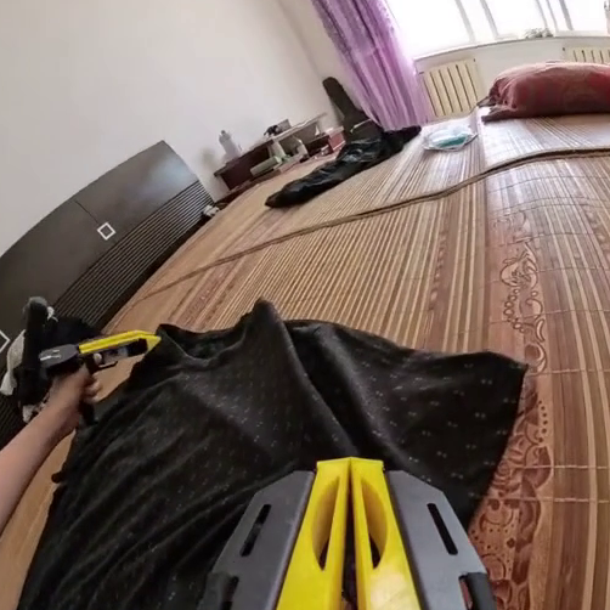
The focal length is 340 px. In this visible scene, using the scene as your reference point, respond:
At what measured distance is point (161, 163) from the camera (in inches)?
83.10

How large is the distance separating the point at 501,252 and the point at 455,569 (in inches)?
15.79

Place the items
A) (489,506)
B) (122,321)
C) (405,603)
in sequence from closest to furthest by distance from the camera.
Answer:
(405,603) < (489,506) < (122,321)

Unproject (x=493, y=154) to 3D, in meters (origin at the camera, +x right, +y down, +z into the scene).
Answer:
(0.368, -0.340, 0.638)

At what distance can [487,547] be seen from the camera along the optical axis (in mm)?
149

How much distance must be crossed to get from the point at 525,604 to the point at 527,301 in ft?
0.87

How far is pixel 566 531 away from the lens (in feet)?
0.41

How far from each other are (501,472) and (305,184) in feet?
3.48

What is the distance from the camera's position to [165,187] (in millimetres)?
2095

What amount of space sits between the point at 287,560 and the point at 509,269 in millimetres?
376

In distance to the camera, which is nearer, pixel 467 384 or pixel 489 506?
pixel 489 506

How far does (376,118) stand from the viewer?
12.293ft

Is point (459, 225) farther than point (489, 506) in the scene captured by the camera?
Yes

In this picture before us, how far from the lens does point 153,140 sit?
6.993ft

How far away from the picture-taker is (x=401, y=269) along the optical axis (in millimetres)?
470

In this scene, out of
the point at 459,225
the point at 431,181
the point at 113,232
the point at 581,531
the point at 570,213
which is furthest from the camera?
the point at 113,232

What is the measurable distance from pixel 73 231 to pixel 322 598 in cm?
203.9

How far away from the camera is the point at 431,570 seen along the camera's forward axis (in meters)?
0.05

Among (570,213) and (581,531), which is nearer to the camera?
(581,531)

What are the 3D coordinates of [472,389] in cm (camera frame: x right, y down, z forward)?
(13.2, 6.1, 24.4)

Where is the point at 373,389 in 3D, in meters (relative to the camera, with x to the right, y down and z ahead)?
(0.061, 0.073, 0.294)

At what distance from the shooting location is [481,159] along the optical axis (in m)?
0.66

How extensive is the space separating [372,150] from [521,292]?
1086mm
